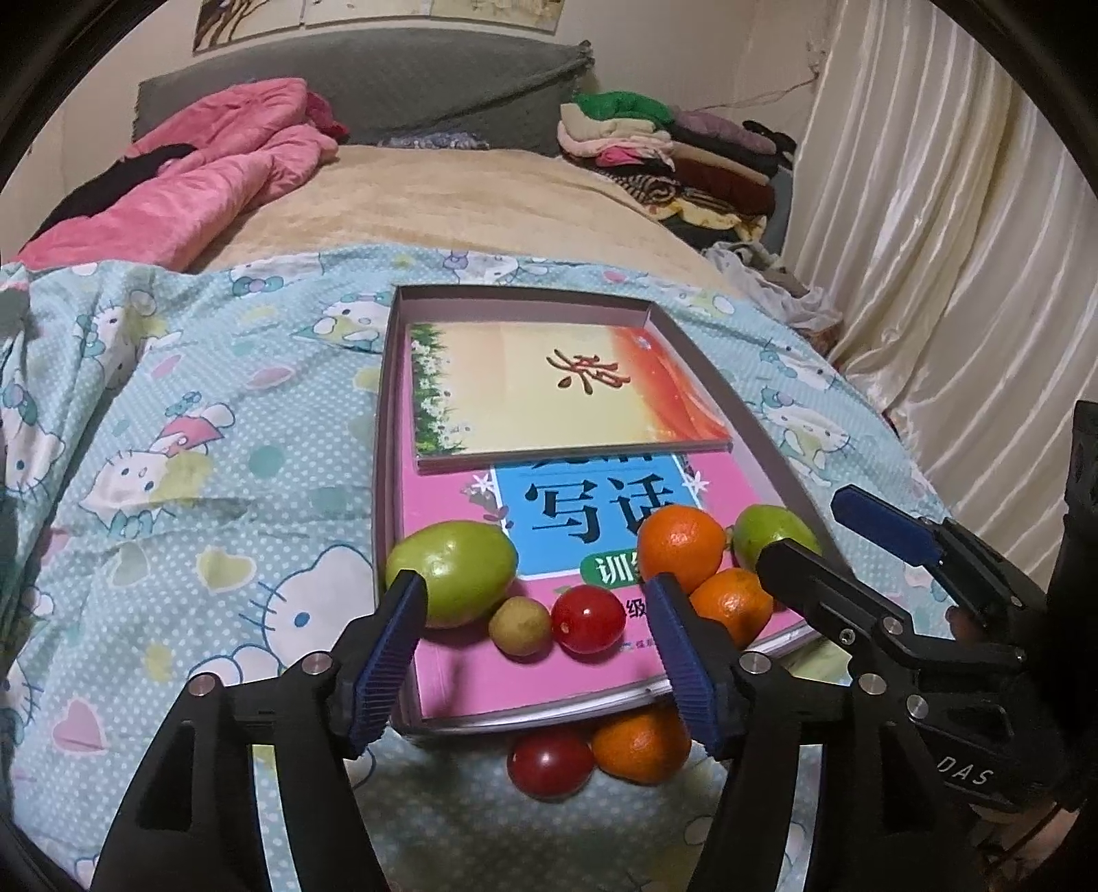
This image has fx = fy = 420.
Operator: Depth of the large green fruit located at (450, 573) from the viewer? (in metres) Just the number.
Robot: 0.141
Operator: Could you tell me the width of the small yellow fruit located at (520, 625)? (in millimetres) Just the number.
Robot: 24
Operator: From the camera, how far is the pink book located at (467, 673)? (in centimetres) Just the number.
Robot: 14.8
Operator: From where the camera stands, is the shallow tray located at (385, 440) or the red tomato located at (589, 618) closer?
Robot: red tomato
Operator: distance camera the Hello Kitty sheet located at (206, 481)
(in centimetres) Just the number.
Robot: 17.0
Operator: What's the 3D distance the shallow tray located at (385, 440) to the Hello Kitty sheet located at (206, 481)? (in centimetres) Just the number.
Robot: 10.3
